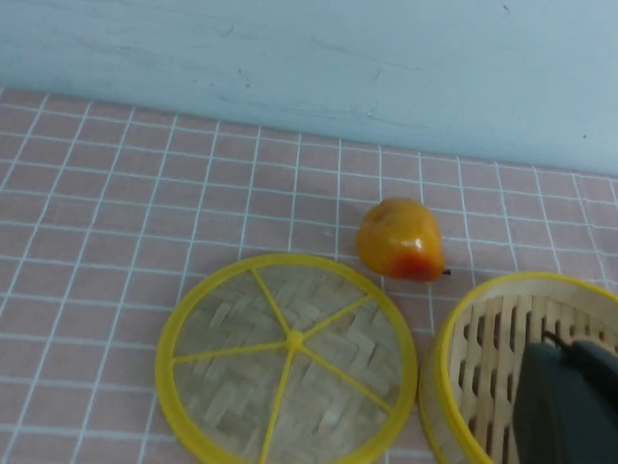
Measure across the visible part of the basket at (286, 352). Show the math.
Actual size ≈ 21.5 cm
Edges: (156, 358), (416, 358)
Apparent size = 416 − 156 = 260 px
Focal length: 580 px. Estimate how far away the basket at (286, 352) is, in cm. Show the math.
Distance from the camera = focal length × actual size ÷ apparent size = 580 × 21.5 ÷ 260 = 48.0 cm
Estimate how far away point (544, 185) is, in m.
0.69
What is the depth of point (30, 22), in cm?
58.0
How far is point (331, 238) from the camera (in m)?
0.60
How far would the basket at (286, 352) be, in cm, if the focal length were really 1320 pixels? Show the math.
Distance from the camera = focal length × actual size ÷ apparent size = 1320 × 21.5 ÷ 260 = 109.2 cm
